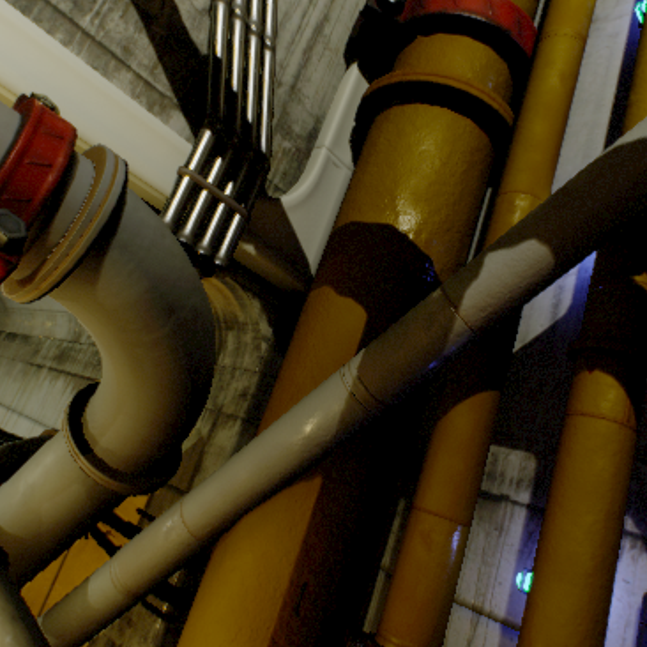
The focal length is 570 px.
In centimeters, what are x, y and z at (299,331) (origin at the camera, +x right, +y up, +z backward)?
(-11, -3, -280)

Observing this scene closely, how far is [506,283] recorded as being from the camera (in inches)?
77.1

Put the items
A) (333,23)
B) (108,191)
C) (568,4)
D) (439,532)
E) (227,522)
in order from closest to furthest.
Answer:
(108,191) → (439,532) → (227,522) → (568,4) → (333,23)

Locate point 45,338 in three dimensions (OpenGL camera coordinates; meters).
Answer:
(-2.83, -0.14, -5.87)

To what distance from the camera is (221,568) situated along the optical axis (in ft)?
8.03

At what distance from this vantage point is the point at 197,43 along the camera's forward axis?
2818 mm

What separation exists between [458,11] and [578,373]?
6.87 ft

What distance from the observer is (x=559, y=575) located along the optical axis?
6.06 ft

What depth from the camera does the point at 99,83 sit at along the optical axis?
240 centimetres

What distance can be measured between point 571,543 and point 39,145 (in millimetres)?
2115

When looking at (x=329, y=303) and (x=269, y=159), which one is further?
(x=269, y=159)

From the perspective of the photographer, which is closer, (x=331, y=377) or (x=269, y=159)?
(x=331, y=377)

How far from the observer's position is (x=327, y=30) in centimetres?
343

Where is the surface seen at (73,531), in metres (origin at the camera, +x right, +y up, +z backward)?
(-1.29, -1.06, -3.01)

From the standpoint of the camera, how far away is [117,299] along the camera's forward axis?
82.2 inches

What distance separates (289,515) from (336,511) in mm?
199

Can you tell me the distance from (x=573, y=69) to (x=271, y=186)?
1712mm

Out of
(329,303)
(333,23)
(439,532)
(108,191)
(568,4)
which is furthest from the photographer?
(333,23)

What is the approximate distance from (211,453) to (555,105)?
8.57 feet

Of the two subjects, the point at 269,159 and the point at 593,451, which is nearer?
the point at 593,451

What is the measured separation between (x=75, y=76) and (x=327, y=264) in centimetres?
138

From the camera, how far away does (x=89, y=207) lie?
1849mm

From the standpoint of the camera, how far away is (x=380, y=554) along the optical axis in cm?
255
